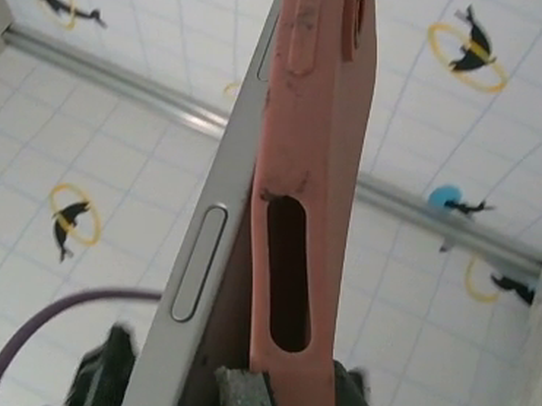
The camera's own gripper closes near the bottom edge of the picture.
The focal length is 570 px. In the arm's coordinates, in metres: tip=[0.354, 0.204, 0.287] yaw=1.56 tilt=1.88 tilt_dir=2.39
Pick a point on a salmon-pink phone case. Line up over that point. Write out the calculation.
Salmon-pink phone case: pixel (323, 69)
Where the gripper would land: (294, 392)
Offset right in the image ≈ 0.047 m
Offset up in the image ≈ -0.019 m, after correcting for the viewing angle (in raw pixels, the point is above the landing spot)
Image right, in the arm's axes = (cos(yaw), sin(yaw)) = (cos(1.56), sin(1.56)) = (0.011, 1.000)
Image up, in the arm's axes = (-sin(yaw), cos(yaw)) = (-1.000, 0.011)
Move = offset right × image right + offset up × image up = 0.047 × (0.011, 1.000) + (-0.019) × (-1.000, 0.011) = (0.020, 0.047) m
Goal = tip + move = (0.354, 0.204) + (0.020, 0.047) = (0.374, 0.251) m
Length of the move = √(0.020² + 0.047²) = 0.051 m
Already lined up (within 0.02 m)? 0.051 ≥ 0.02, so no
